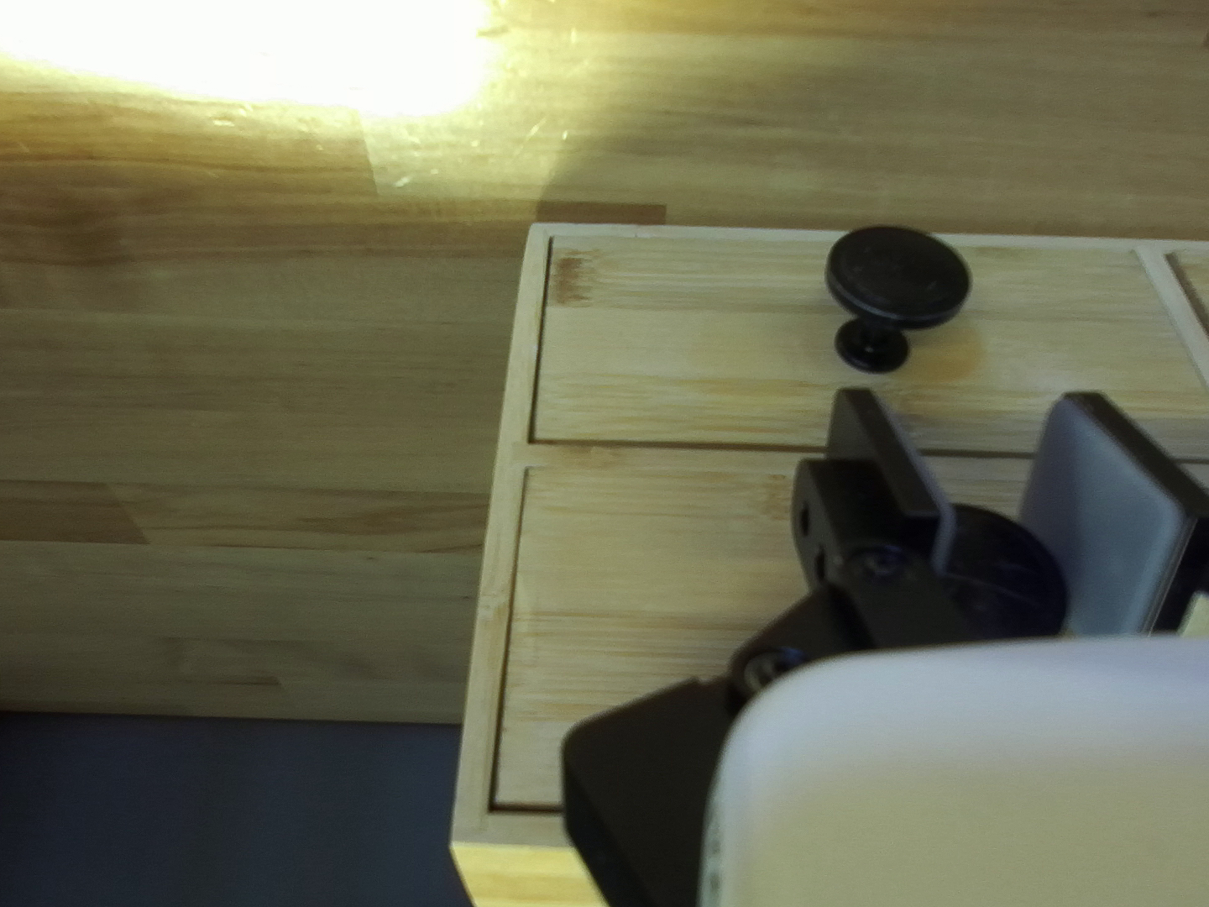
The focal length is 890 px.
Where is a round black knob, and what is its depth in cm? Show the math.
Pixel: (896, 275)
Edges: (840, 305), (969, 285)
Span in the image = sqrt((969 - 840)^2 + (305 - 285)^2) = 131 px
True span ≈ 3.0 cm
Distance = focal length * true span / span in the image = 890 * 3.0 / 131 = 20.4 cm
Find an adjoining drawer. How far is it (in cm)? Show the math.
Pixel: (689, 322)
Edges: (542, 335), (1187, 354)
Span in the image = sqrt((1187 - 542)^2 + (354 - 335)^2) = 645 px
True span ≈ 15.5 cm
Distance = focal length * true span / span in the image = 890 * 15.5 / 645 = 21.4 cm
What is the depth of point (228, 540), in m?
0.385
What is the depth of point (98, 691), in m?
0.516
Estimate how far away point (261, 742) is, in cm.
54.7
